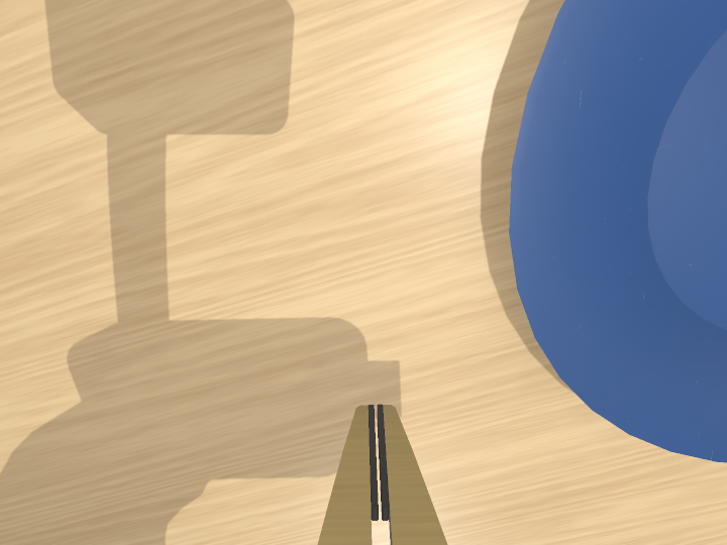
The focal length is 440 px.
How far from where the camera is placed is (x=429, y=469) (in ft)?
0.59

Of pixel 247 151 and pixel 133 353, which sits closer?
pixel 247 151

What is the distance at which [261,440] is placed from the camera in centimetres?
17.3

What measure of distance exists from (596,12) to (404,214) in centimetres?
7.0

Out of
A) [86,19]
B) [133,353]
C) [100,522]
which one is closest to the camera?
[86,19]

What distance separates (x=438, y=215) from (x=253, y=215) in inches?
2.30

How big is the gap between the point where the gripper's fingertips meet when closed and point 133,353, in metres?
0.09

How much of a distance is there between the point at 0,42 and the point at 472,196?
140mm

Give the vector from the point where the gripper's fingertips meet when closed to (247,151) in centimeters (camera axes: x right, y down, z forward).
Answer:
(-3.8, -7.5, 0.9)

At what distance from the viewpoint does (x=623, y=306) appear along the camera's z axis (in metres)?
0.14

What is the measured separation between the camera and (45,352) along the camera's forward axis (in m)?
0.16

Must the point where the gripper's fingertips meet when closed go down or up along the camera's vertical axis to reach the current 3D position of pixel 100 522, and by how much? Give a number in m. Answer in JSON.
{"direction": "down", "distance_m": 0.069}

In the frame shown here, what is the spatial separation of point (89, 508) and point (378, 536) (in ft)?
0.41

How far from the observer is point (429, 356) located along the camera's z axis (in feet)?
0.52

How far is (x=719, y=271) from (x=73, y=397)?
0.23m

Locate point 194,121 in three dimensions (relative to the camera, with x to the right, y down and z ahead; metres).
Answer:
(-0.049, -0.044, 0.128)

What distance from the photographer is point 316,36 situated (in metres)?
0.12

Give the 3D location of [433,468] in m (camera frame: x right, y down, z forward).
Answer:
(0.029, 0.080, 0.179)

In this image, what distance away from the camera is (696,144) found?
12.8 cm

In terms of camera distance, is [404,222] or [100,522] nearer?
[404,222]

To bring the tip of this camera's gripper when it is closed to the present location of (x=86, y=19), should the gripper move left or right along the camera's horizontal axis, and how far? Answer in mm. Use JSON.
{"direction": "left", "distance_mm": 78}

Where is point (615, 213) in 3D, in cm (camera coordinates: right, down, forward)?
(7.5, -1.8, 13.1)

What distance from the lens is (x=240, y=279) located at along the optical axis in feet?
0.48

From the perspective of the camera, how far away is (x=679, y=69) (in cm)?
11.8

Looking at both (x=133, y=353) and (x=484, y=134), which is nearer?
(x=484, y=134)

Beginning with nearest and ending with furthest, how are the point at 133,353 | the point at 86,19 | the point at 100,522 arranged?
the point at 86,19, the point at 133,353, the point at 100,522

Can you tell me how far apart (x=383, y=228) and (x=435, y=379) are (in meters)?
0.06
